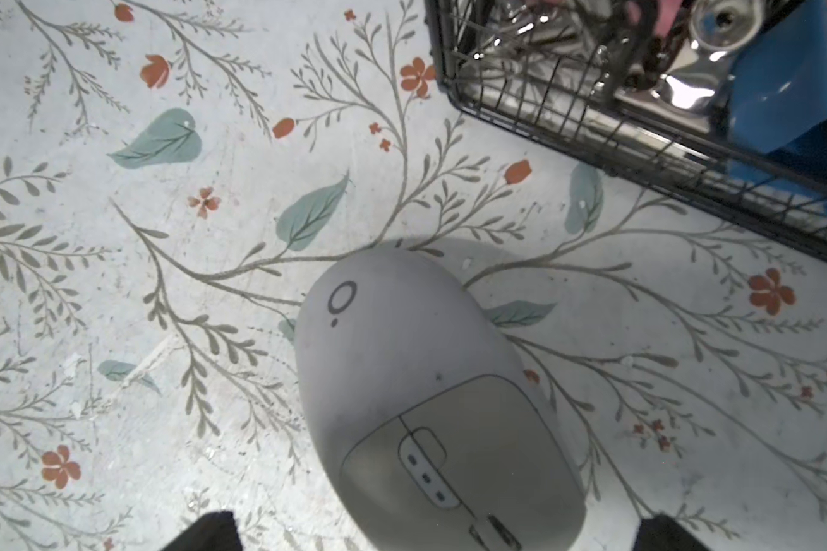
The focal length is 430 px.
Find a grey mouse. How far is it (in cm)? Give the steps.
Location: (437, 429)
Endpoints: (333, 486), (521, 366)
Size in pixels = sqrt((521 - 333)^2 + (486 - 366)^2) = 223 px
Actual size: about 5.9 cm
Distance from the camera = focal length * actual size / size in pixels = 430 * 5.9 / 223 = 11.4 cm
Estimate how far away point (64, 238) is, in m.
0.153
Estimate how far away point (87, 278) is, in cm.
15.3
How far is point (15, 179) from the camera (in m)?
0.155
